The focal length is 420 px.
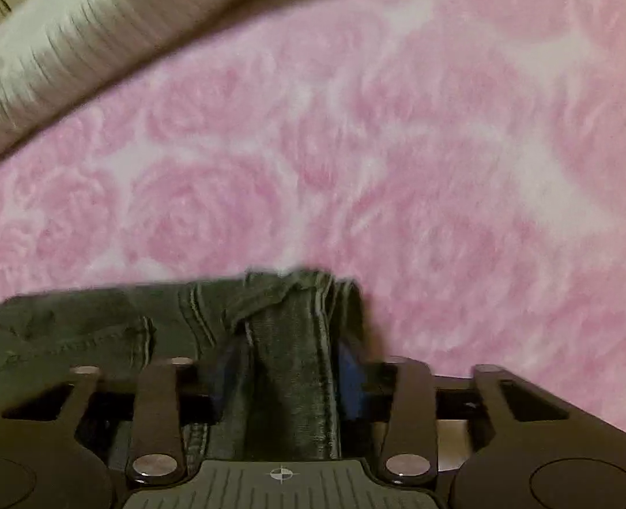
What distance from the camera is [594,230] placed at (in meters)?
0.19

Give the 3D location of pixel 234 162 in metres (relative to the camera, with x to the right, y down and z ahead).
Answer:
(-0.056, -0.066, 0.298)

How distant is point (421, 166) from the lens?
0.25 metres

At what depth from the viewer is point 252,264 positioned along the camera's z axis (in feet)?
0.81

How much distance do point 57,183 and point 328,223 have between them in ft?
0.98

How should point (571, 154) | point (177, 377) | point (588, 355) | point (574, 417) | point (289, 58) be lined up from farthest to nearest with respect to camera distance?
point (289, 58)
point (571, 154)
point (588, 355)
point (177, 377)
point (574, 417)

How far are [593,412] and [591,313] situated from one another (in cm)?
4.7

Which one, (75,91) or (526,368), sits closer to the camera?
(526,368)

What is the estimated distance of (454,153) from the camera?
24.4 centimetres

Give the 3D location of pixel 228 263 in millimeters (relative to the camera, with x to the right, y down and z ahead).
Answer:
(-50, 6, 251)

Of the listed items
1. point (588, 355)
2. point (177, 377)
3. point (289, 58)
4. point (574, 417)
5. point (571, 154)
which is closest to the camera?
point (574, 417)

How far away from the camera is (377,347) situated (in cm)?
19.8

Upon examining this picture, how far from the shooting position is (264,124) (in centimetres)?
31.2

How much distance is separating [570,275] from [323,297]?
0.411 ft

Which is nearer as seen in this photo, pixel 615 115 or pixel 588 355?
pixel 588 355

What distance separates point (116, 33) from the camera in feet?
1.31

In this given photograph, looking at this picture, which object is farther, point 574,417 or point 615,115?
point 615,115

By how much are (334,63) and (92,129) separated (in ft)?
0.89

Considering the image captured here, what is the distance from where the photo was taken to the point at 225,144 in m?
0.31

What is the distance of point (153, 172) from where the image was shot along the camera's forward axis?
1.067ft

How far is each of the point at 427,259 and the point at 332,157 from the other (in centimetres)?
9.8

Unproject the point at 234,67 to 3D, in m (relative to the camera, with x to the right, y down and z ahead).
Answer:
(-0.072, -0.178, 0.375)

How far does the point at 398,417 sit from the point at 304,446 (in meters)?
0.08
